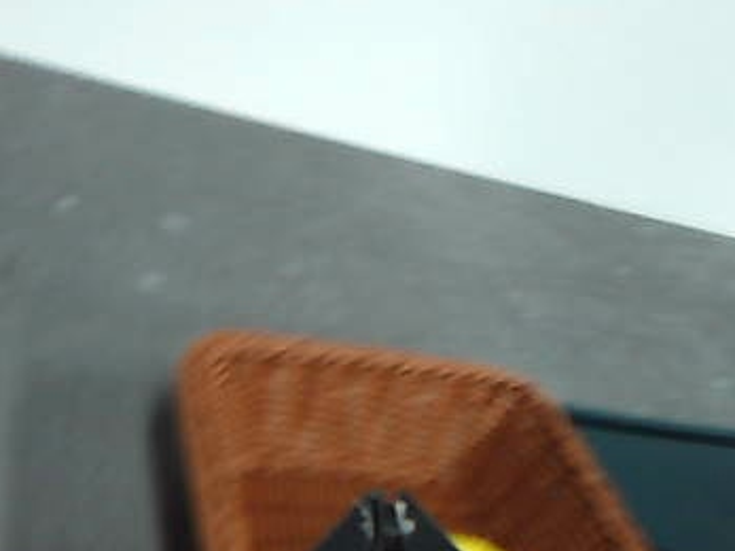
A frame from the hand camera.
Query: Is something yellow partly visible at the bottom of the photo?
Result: Yes, a bit of something yellow shows at the bottom edge.
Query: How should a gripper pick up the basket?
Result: Pinch its rim and lift gently, keeping it level.
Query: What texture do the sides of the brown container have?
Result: They have a woven, wicker-like texture.
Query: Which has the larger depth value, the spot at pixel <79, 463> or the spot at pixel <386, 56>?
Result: The spot at pixel <386, 56>.
